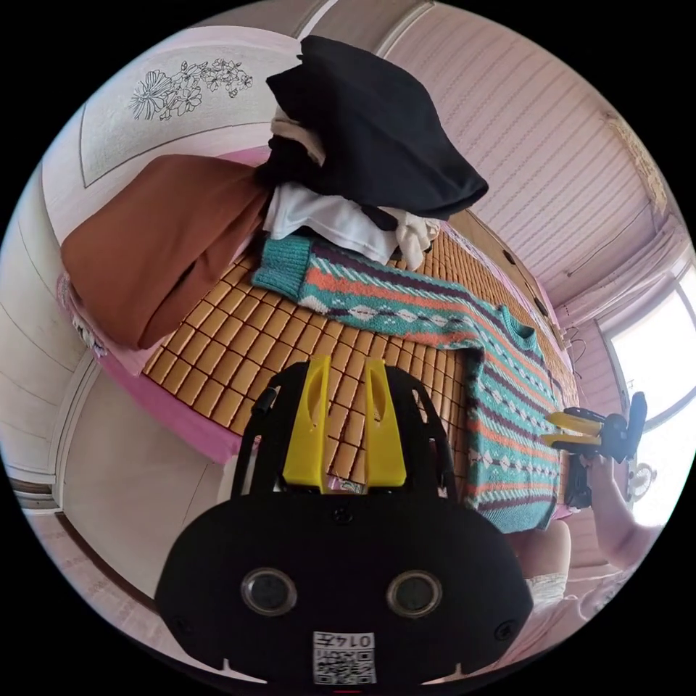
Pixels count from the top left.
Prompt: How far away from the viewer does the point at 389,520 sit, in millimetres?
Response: about 44 millimetres

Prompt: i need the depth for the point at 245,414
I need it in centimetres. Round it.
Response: about 22 centimetres

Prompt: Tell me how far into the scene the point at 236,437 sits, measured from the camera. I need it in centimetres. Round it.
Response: about 20 centimetres

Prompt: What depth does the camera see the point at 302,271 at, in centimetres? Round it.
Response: about 31 centimetres

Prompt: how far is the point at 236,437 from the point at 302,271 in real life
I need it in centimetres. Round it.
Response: about 26 centimetres

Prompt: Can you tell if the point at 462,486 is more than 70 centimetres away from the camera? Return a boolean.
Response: false

